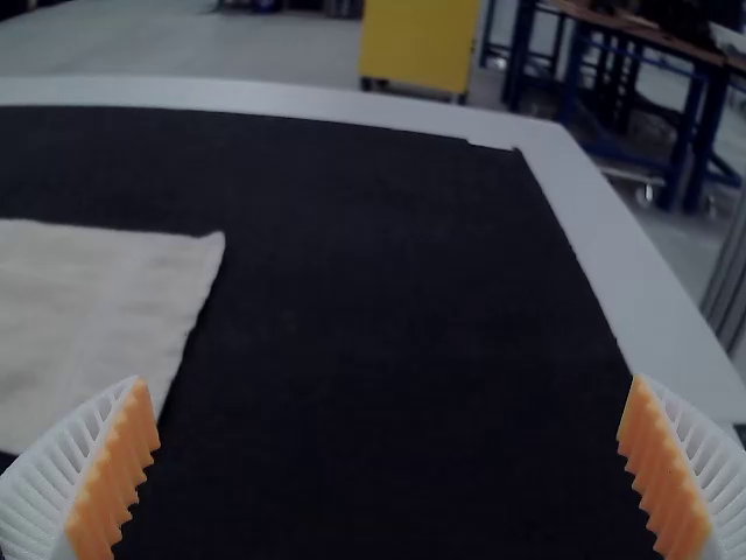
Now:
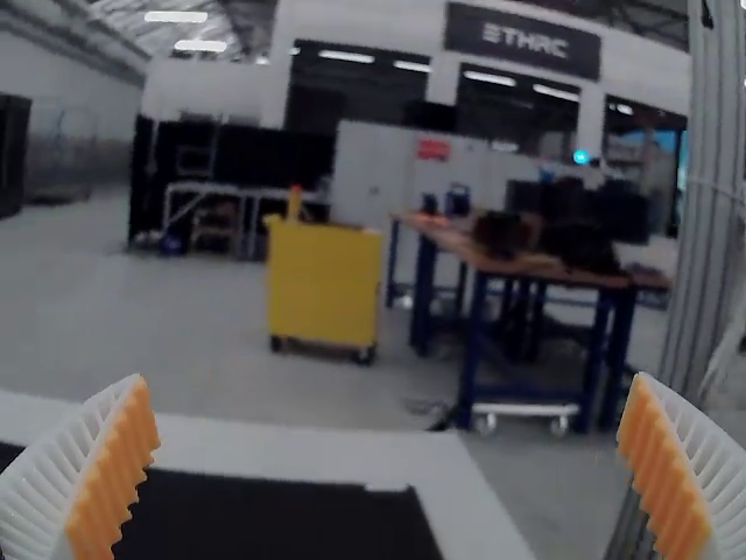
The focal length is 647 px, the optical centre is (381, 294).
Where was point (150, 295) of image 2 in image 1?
[239, 44]
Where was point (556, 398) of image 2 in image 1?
[643, 166]
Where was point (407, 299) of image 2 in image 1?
[501, 60]
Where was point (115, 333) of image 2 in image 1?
[200, 75]
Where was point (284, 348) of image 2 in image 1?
[375, 89]
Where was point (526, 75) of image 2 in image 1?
out of view
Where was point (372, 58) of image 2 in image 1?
out of view
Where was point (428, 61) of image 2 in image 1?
out of view
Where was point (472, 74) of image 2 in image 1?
out of view
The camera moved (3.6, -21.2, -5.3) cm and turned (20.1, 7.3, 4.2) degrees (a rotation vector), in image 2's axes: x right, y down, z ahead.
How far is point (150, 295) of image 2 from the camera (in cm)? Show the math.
Same point in image 1: (239, 44)
Lens distortion: too large to triangulate
Depth ≈ 505.1 cm
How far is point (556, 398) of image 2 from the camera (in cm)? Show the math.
Same point in image 1: (643, 166)
Lens distortion: too large to triangulate
Depth ≈ 326.4 cm
